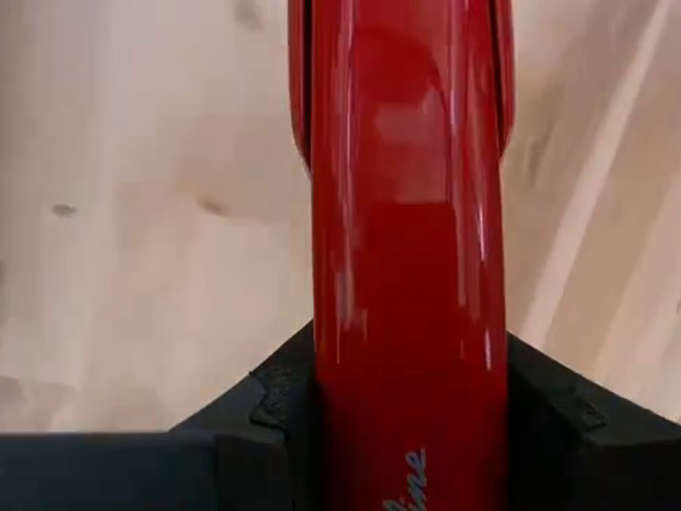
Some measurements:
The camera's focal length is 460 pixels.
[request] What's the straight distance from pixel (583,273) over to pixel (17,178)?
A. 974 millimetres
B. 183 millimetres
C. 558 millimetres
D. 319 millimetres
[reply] D.
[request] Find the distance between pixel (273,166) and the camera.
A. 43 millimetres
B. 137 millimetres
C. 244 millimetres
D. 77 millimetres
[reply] C.
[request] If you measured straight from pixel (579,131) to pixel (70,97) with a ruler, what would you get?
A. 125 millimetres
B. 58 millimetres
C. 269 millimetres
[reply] C.
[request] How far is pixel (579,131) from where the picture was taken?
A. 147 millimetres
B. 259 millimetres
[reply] B.
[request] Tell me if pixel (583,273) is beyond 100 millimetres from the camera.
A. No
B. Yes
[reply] B.
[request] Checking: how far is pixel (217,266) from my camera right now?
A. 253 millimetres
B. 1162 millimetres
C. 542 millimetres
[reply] A.
